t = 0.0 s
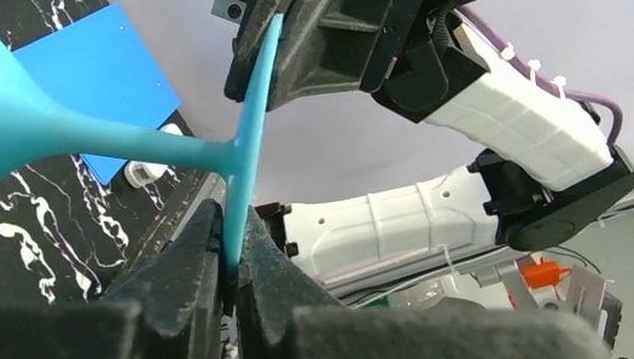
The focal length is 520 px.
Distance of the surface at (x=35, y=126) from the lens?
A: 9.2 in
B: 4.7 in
B
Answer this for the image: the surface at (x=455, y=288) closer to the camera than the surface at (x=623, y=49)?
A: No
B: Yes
A
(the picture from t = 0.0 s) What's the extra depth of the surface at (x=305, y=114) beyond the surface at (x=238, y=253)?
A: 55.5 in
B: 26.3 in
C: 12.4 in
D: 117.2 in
B
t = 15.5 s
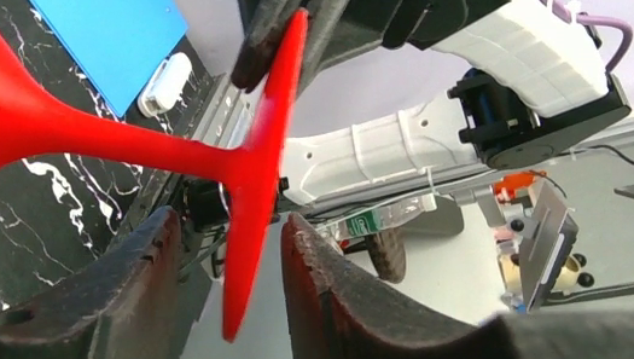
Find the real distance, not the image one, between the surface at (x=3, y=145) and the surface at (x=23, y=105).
0.4 in
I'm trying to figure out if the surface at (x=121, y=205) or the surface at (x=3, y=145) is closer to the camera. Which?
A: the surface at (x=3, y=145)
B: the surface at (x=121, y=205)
A
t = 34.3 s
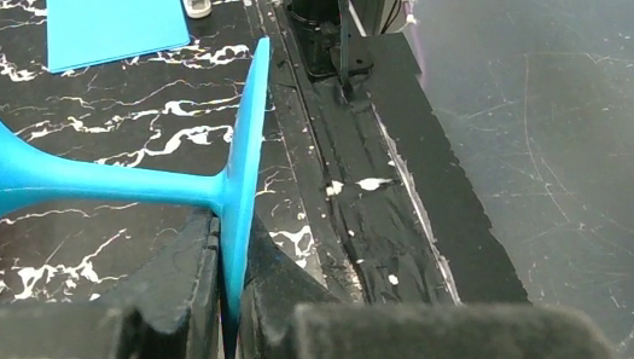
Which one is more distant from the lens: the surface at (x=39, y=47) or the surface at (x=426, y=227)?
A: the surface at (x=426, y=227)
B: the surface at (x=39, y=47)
B
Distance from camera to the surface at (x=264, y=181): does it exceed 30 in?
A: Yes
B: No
B
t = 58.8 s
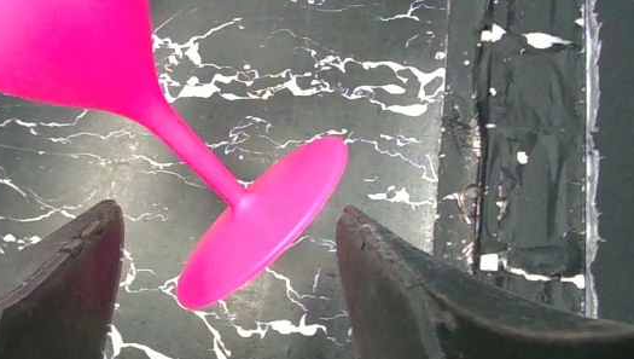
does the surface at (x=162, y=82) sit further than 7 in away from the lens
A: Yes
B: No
A
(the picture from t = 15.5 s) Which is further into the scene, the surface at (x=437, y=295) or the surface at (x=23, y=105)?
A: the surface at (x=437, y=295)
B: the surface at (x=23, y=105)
A
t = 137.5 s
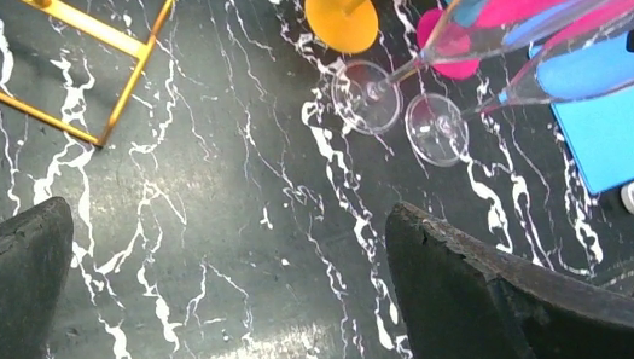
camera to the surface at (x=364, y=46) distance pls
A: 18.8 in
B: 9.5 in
A
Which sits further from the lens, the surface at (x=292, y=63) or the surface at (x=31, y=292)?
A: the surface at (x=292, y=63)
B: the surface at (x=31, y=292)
A
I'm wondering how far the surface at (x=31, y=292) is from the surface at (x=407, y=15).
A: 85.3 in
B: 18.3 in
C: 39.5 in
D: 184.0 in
B
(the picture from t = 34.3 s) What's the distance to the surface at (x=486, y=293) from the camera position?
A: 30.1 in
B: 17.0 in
B
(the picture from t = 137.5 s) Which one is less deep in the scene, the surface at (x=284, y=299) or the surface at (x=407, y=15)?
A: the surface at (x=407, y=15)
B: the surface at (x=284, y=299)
B
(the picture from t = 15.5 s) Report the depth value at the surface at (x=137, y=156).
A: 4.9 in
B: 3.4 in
A
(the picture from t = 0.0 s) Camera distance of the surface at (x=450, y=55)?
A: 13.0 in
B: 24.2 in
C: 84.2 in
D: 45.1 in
A
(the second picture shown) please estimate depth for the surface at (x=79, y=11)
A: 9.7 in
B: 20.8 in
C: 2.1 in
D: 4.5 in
B
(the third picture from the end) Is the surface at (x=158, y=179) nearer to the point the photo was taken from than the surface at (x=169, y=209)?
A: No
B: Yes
B
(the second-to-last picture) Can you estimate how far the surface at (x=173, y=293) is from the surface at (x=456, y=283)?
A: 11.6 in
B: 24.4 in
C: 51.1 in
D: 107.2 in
A
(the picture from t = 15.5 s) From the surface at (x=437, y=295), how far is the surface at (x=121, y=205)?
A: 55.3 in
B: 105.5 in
B
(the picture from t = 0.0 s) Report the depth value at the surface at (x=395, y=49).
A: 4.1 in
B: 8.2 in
B
